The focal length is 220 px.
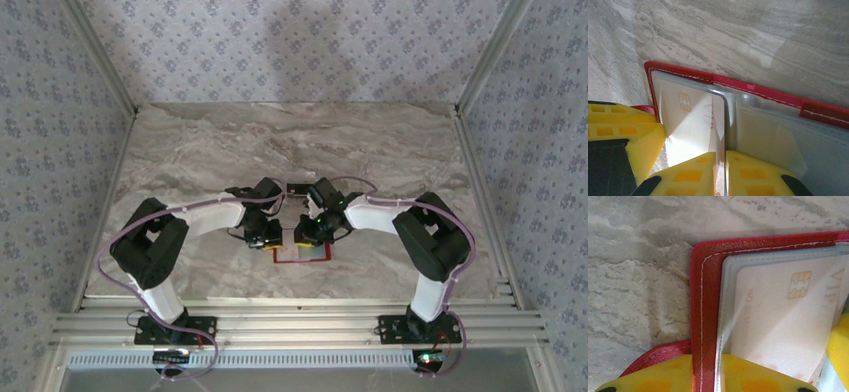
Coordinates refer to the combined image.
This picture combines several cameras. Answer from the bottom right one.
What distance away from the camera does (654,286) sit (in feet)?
0.240

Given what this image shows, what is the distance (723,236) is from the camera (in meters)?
0.073

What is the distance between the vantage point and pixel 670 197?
0.061 m

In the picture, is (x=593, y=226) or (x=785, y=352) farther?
(x=785, y=352)

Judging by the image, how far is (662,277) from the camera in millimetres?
72

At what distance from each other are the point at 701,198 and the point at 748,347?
0.061 m

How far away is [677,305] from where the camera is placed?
80 millimetres

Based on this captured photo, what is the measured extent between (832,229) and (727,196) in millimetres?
47

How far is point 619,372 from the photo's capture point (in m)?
0.086

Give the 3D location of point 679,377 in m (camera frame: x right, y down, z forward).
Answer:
(-0.012, 0.027, 0.070)

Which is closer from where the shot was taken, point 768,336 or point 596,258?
point 596,258

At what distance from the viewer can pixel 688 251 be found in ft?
0.233

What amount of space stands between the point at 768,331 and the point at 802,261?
31 millimetres

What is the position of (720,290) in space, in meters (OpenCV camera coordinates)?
(0.001, -0.001, 0.079)

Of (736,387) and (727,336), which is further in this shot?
(727,336)

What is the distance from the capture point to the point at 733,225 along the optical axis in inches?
2.83

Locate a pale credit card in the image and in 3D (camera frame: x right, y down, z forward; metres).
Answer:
[783,312], at (0.026, 0.007, 0.090)
